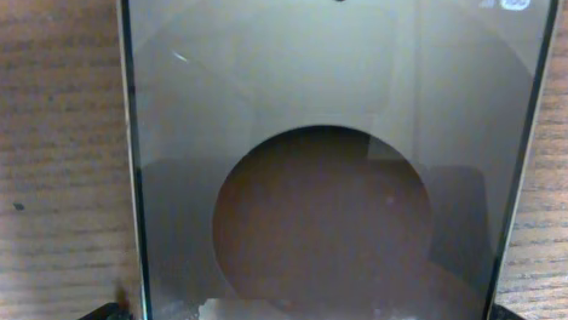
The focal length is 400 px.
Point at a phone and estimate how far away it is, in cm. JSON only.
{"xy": [333, 89], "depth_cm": 8.0}
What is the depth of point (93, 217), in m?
0.09
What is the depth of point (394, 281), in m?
0.09
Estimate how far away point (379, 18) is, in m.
0.08
